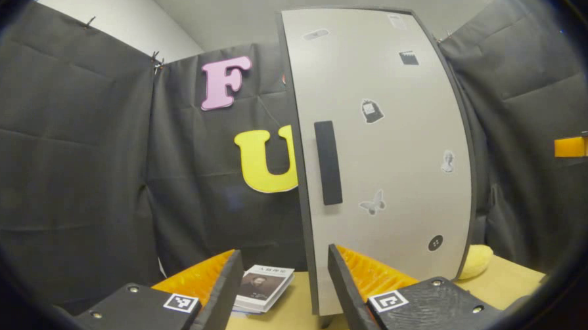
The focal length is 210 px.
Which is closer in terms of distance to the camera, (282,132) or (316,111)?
(316,111)

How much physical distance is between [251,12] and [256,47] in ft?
4.507

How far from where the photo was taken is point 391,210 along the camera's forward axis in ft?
1.166

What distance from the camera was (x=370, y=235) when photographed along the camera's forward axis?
359mm

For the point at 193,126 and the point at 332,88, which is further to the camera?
the point at 193,126

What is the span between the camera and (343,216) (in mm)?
365

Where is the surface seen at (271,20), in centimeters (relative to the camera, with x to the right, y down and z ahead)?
(-23.7, -189.4, 186.4)

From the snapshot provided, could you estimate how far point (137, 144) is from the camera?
2.728 feet

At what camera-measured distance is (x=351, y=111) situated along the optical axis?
367 mm

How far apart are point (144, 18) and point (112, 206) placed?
6.083 feet

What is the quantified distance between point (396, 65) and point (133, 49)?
1.346 m

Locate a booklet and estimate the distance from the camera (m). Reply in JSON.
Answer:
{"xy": [263, 287], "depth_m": 0.561}

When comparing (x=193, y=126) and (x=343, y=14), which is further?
(x=193, y=126)

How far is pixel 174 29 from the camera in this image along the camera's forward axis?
61.85 inches

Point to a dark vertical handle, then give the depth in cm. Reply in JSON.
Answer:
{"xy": [327, 163], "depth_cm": 34.6}

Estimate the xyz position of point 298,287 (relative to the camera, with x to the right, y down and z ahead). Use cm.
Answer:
(2.6, 56.3, 70.9)

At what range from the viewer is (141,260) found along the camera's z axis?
687mm

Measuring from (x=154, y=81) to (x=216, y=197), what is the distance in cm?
89.6

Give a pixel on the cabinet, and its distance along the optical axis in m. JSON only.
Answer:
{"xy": [382, 152], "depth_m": 0.359}

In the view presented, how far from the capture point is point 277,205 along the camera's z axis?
90.6 centimetres
